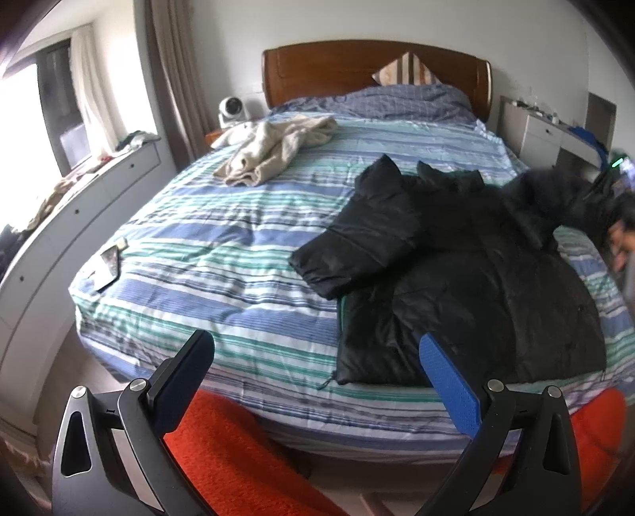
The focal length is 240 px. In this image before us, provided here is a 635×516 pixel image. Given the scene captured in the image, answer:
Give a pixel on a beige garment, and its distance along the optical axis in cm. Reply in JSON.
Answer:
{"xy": [274, 151], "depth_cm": 77.4}

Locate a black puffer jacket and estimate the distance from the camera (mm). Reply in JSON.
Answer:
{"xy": [468, 285], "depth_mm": 295}

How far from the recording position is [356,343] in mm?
259

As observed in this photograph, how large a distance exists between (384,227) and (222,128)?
1.98 metres

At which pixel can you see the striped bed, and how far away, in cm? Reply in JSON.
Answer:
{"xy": [239, 255], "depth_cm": 45.0}

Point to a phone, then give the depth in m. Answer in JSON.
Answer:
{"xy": [108, 262], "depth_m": 0.469}

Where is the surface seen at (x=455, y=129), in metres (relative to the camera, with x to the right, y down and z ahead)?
(0.770, -0.734, 1.046)

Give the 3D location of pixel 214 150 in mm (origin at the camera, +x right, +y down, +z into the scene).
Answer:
(-493, -547, 1037)

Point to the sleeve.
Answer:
(555,194)

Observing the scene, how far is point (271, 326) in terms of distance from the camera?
31.8 centimetres

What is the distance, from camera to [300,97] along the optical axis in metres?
1.57

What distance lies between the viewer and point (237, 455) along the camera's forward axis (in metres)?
0.19

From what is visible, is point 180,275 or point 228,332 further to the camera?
point 180,275

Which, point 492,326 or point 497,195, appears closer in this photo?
point 492,326

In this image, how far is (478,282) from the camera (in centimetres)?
30.0

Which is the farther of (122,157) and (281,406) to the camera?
(122,157)

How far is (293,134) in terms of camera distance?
79.3cm

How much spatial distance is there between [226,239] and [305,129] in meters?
0.61

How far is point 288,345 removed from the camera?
296 millimetres

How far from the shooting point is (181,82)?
1443 mm

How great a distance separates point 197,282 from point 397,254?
13.30 inches

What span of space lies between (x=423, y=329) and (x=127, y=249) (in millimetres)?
670

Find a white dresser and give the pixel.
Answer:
(60, 222)
